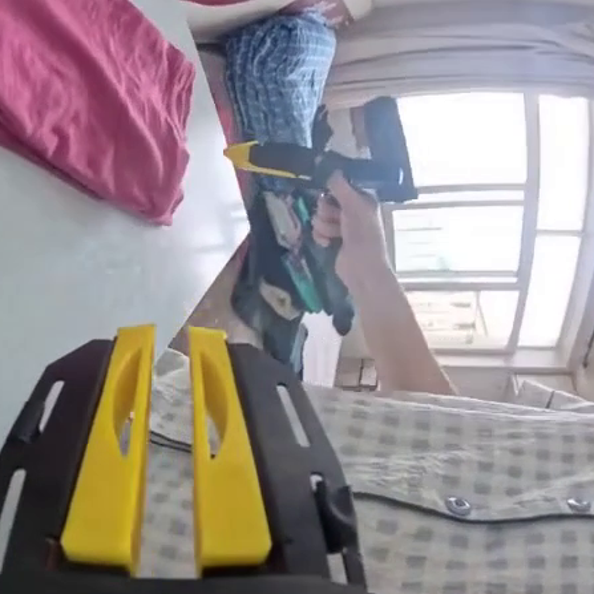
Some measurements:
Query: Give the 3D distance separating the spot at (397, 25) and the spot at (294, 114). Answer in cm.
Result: 195.6 centimetres.
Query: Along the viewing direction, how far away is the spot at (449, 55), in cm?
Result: 269.9 centimetres.
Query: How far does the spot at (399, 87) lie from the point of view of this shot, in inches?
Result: 114.8 inches.
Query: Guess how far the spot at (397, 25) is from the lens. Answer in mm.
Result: 2638 millimetres.
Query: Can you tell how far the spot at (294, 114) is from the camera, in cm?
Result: 158.1 centimetres.
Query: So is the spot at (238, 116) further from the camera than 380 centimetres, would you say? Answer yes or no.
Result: No.
